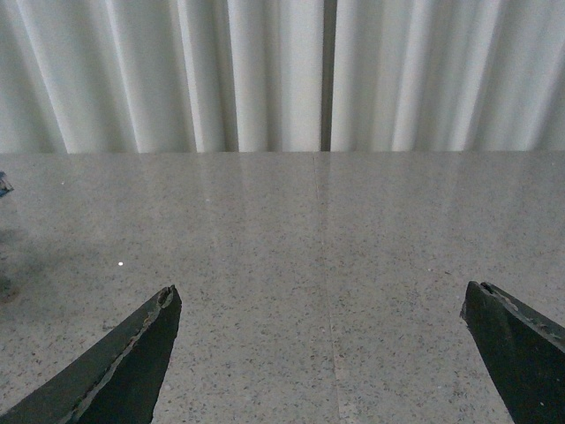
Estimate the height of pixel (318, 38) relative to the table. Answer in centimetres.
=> It's 19.5 cm up.
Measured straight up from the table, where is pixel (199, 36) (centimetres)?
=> It's 20.0 cm up.
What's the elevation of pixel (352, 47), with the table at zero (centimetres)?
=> It's 18.1 cm up.
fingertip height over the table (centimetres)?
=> The drop is 16.3 cm.
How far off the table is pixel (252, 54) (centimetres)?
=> It's 17.1 cm up.
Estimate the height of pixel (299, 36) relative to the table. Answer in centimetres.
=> Its height is 19.8 cm.
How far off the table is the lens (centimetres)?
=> It's 23.4 cm up.
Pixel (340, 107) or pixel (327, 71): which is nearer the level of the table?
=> It's pixel (340, 107).
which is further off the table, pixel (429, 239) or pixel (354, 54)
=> It's pixel (354, 54).
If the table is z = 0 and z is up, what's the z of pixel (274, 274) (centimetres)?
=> It's 0.0 cm up.
